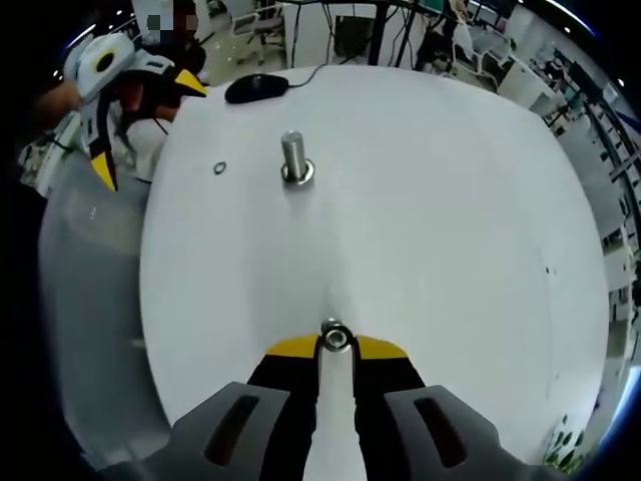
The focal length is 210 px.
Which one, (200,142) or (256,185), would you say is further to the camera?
(200,142)

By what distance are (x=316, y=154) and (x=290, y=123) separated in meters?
0.07

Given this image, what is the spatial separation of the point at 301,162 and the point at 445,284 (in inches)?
7.59

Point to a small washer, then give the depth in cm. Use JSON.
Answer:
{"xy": [335, 335], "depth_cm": 12.9}

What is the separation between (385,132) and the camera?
26.0 cm

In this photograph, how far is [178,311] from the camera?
183mm

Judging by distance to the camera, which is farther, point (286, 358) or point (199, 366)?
point (199, 366)

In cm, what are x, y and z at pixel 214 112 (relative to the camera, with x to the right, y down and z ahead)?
(-19.4, -22.6, 27.4)

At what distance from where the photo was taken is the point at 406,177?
237mm

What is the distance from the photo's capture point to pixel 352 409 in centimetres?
16.1

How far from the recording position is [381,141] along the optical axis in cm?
25.3

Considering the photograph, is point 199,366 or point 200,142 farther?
point 200,142

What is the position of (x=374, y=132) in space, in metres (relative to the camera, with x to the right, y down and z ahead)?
(0.062, -0.154, 0.259)

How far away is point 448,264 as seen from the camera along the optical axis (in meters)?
0.21

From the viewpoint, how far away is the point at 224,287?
194mm

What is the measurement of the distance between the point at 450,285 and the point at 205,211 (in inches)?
11.30

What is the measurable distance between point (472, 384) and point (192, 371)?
315 mm

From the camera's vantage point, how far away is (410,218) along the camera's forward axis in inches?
8.70
